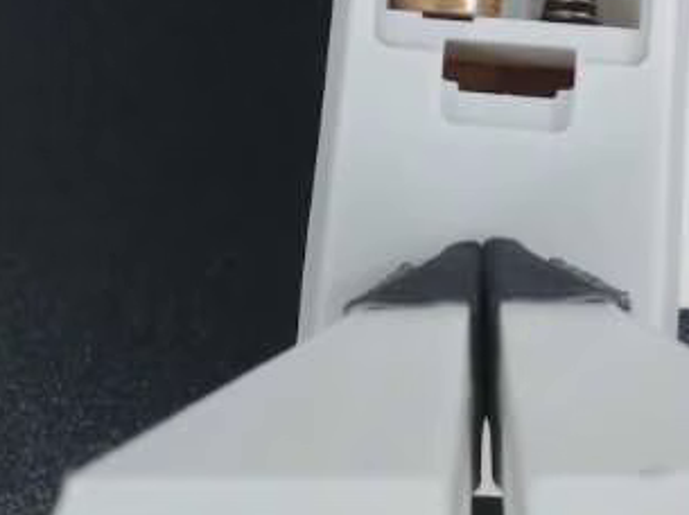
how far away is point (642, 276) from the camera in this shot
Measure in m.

0.161

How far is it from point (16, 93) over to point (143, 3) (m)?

0.021

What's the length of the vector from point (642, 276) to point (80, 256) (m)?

0.076

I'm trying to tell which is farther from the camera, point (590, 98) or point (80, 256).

point (80, 256)

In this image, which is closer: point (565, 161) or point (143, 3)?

point (565, 161)

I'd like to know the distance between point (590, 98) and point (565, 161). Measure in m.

0.008

